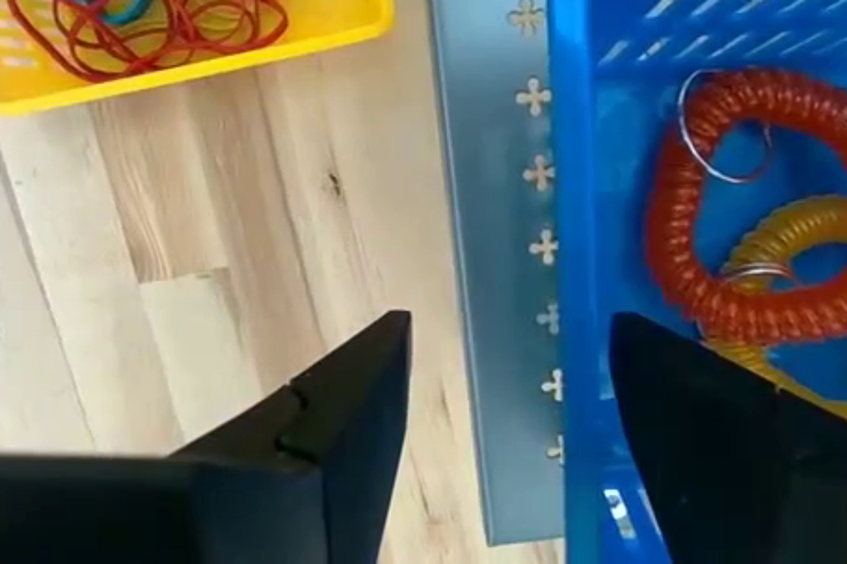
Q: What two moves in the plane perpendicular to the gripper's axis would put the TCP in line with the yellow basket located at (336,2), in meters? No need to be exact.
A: The alignment correction needed for the yellow basket located at (336,2) in the end effector's frame is 0.06m to the left and 0.06m up.
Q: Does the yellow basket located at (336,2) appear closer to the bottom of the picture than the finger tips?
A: No.
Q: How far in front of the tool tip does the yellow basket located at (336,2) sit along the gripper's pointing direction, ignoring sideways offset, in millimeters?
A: The yellow basket located at (336,2): 189mm.
